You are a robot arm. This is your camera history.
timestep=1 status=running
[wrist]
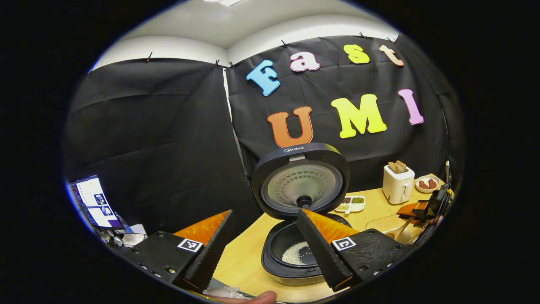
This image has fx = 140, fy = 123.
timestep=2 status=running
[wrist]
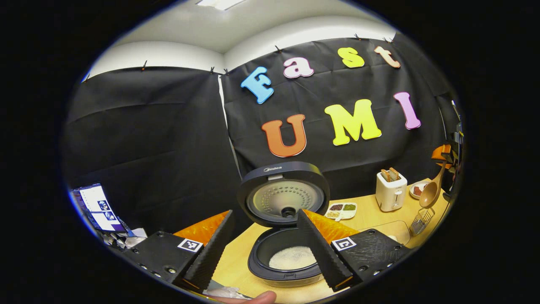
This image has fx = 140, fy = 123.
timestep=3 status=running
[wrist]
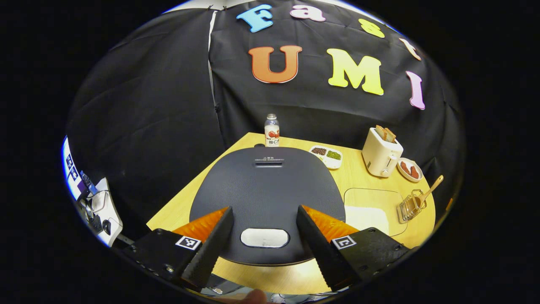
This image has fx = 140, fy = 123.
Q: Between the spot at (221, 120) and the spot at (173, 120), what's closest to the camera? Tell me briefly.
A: Should be the spot at (173, 120).
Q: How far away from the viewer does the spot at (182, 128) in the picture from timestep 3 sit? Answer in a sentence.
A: That's 69.0 cm.
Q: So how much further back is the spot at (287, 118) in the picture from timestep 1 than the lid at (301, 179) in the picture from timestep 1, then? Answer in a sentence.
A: My estimate is 58.9 cm.
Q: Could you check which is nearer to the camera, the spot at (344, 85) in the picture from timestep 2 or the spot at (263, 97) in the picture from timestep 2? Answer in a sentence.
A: The spot at (344, 85) in the picture from timestep 2 is nearer.
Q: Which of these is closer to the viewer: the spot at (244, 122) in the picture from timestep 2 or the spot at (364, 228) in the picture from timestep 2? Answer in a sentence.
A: It's the spot at (364, 228) in the picture from timestep 2.
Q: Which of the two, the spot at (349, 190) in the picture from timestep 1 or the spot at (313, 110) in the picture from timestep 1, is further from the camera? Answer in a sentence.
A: That would be the spot at (313, 110) in the picture from timestep 1.
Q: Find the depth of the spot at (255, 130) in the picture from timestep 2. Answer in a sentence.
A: The camera is 97.7 cm from the spot at (255, 130) in the picture from timestep 2.
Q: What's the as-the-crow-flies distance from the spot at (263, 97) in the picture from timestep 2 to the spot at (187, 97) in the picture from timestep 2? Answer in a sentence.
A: The distance is about 56.9 cm.
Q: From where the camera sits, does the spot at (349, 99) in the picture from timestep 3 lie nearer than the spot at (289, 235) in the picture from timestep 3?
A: no
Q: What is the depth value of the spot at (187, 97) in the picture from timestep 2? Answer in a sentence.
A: I'd say 75.8 cm.
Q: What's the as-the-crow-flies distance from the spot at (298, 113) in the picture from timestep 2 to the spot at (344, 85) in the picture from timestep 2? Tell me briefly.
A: Close to 39.7 cm.
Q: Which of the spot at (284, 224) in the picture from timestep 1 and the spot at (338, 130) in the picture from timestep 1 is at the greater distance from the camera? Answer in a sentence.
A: It's the spot at (338, 130) in the picture from timestep 1.
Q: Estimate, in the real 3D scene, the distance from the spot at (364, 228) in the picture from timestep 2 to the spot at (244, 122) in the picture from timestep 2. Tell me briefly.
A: Approximately 104.2 cm.
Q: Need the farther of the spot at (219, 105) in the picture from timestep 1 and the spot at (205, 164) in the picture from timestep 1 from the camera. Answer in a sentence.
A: The spot at (219, 105) in the picture from timestep 1 is further.
